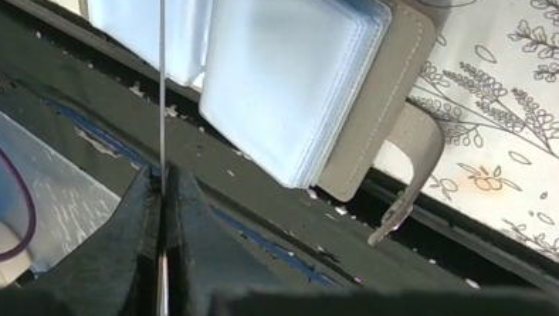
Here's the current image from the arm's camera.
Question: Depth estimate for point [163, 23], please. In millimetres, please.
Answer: 248

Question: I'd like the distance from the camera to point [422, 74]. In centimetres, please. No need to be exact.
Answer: 20

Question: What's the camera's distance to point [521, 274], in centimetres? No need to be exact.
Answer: 24

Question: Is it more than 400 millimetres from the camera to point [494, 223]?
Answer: no

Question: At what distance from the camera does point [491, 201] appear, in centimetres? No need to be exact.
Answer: 22

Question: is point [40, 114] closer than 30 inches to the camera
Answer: yes

